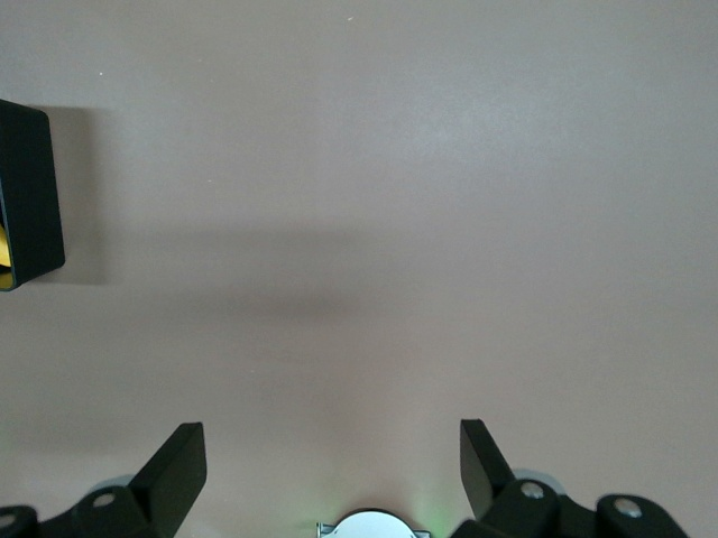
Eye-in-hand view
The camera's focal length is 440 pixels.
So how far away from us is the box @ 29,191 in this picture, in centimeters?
57.4 centimeters.

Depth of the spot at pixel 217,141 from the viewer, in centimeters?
59.2 centimeters.

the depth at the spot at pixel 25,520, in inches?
3.8 inches.

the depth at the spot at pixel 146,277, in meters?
0.646 meters.

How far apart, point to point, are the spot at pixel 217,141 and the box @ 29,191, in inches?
10.1 inches.

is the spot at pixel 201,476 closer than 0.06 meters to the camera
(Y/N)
N.

